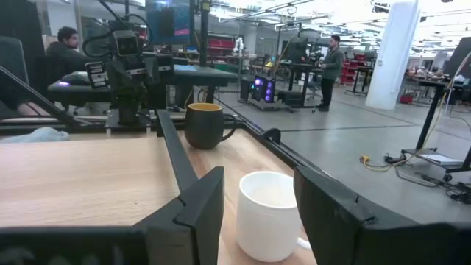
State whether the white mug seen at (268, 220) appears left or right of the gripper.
Right.
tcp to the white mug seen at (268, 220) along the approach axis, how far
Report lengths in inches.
About 5.1in.
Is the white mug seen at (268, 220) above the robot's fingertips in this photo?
No.
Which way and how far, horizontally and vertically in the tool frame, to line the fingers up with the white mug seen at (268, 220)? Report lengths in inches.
1.1in to the right / 5.4in down.
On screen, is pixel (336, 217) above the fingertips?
No.
